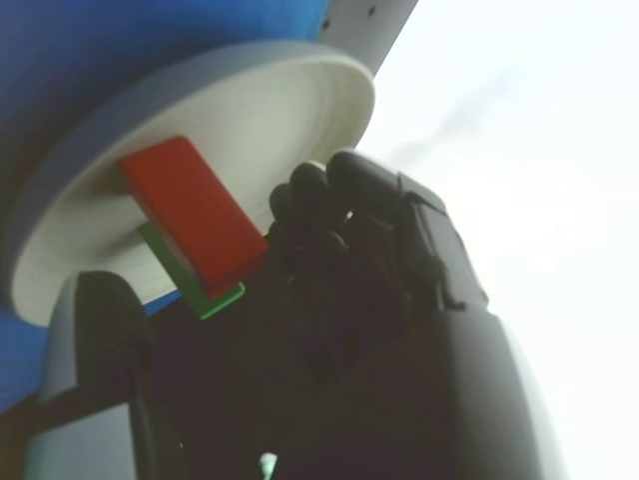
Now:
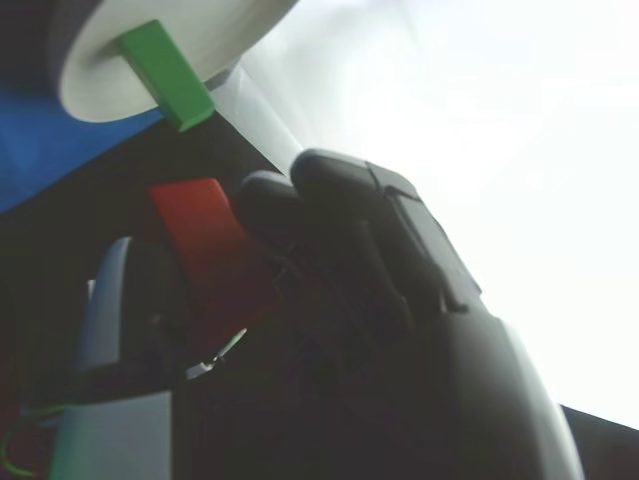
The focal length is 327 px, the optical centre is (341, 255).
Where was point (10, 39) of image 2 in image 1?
out of view
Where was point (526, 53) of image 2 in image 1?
out of view
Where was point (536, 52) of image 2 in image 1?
out of view
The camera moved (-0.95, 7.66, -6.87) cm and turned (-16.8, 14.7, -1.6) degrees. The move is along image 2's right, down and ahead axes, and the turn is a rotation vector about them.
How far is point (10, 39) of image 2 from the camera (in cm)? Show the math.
Match in image 1: out of view, so can't triangulate
Depth ≈ 14.2 cm
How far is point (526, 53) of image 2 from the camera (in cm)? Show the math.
Match in image 1: out of view, so can't triangulate
Depth ≈ 29.0 cm
